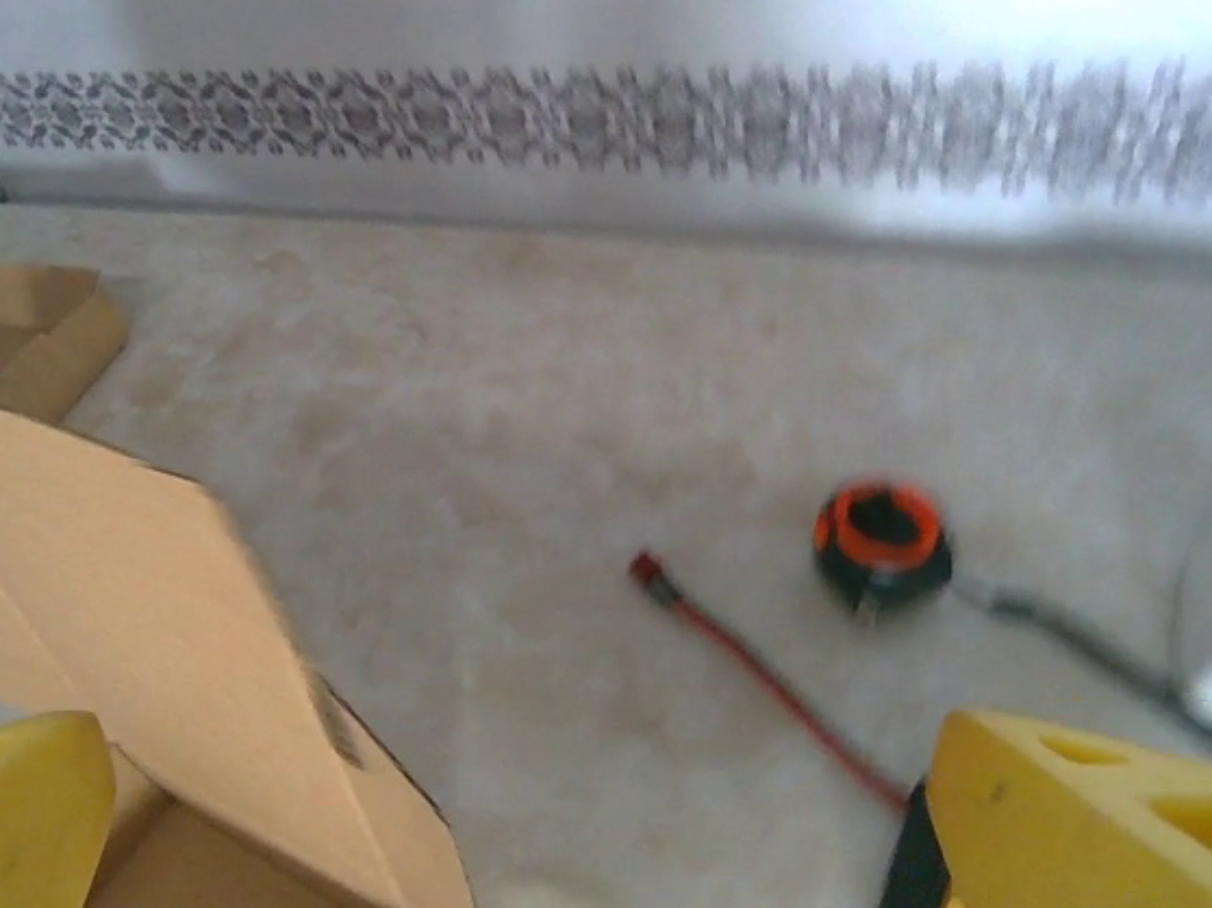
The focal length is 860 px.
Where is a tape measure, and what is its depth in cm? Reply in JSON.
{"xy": [880, 541], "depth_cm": 36.5}
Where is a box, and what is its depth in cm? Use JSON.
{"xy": [85, 576], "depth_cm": 22.3}
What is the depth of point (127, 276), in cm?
67.6
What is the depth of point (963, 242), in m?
0.549
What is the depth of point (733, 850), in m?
0.322
